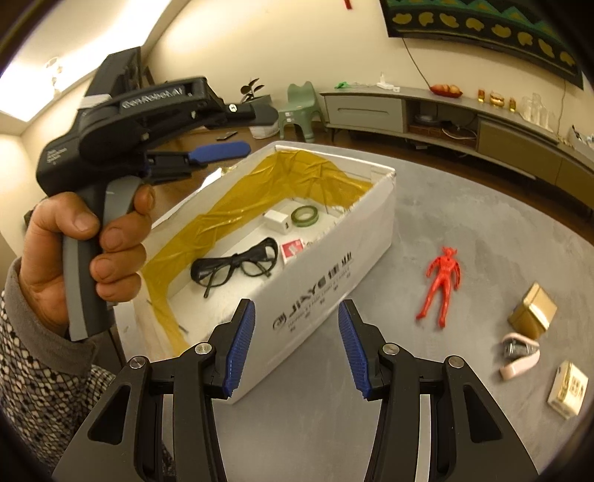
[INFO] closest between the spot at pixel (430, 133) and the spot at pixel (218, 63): The spot at pixel (430, 133).
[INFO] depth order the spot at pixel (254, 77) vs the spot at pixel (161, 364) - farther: The spot at pixel (254, 77).
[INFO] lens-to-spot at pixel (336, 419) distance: 17.6cm.
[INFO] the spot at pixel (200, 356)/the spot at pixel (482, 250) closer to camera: The spot at pixel (200, 356).
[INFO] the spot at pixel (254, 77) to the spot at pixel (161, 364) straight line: 273.4cm.
